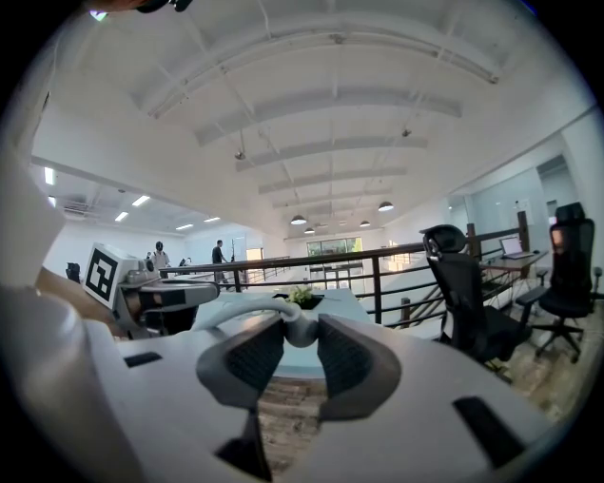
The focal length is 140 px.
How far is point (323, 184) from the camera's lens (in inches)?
206.08

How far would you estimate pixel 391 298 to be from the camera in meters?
2.371

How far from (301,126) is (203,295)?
3.629 meters

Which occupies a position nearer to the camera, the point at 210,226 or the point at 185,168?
the point at 185,168

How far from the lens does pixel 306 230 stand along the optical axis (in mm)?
7022

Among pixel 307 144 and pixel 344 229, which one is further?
pixel 344 229

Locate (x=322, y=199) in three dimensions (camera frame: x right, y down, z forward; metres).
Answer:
(0.901, -1.830, 6.021)

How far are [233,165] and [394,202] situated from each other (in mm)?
6422

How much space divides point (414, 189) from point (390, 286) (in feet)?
12.808

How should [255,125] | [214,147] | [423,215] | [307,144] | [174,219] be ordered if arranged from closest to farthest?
[255,125], [214,147], [307,144], [423,215], [174,219]

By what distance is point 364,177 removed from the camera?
4.579 metres

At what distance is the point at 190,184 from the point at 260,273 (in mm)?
4272

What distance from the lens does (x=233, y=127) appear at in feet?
7.286

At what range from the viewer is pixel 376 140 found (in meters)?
3.110

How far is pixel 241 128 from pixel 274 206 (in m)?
4.196

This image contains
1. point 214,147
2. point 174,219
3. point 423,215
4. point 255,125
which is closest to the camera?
point 255,125

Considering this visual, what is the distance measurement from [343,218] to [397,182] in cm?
300.4

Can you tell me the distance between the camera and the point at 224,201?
384.8 centimetres

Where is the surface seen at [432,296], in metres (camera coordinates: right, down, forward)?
(2.702, 1.135, 2.256)

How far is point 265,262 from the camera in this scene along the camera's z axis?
4.652ft

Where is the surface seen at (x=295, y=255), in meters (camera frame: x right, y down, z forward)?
(-0.339, 0.705, 7.269)

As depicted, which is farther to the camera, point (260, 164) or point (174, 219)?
point (174, 219)

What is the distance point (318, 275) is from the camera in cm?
844.5
